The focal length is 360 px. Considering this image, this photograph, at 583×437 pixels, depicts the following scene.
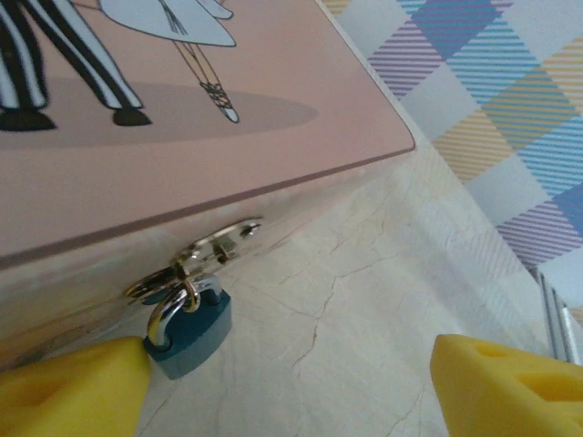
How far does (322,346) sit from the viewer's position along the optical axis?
0.178 m

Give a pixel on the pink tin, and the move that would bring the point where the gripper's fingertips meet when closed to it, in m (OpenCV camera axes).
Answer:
(183, 137), offset (-0.020, -0.051, -0.025)

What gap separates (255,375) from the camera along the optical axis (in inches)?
5.72

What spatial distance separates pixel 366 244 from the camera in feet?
0.846

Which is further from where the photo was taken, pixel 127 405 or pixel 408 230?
pixel 408 230

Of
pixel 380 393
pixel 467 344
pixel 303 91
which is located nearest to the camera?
pixel 467 344

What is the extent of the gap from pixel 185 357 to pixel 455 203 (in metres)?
0.443

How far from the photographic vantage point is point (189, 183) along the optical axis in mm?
64

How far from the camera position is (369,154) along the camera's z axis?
0.378ft

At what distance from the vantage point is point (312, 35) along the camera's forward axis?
135 mm

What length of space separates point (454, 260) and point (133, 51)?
353 mm

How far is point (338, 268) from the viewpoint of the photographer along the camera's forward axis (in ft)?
0.722

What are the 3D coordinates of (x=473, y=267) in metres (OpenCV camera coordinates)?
(0.200, 0.051, 0.380)

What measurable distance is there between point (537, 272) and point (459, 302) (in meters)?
0.357

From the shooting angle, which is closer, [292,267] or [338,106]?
[338,106]

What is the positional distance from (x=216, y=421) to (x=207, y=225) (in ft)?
0.305

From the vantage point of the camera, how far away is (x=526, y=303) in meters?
0.441

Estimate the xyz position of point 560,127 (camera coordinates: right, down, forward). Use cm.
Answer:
(39.3, -13.1, 50.6)

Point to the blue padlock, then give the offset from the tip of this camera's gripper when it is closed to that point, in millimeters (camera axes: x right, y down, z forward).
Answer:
(193, 329), offset (-24, -7, -2)
